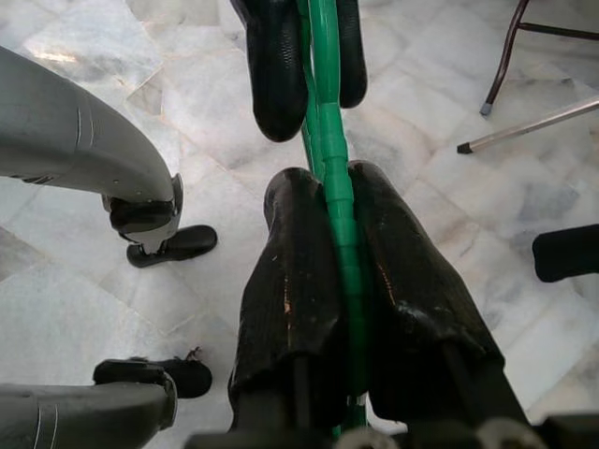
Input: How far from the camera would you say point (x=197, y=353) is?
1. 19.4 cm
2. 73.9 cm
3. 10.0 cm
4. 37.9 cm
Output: 2.
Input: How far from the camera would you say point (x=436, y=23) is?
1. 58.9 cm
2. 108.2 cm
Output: 2.
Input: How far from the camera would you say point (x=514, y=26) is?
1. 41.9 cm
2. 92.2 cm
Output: 2.
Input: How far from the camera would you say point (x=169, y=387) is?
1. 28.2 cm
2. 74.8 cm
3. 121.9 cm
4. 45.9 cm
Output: 4.
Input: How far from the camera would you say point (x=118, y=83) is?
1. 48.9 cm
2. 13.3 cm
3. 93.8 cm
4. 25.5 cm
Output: 3.
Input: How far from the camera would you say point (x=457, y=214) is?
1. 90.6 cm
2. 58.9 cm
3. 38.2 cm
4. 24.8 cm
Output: 1.
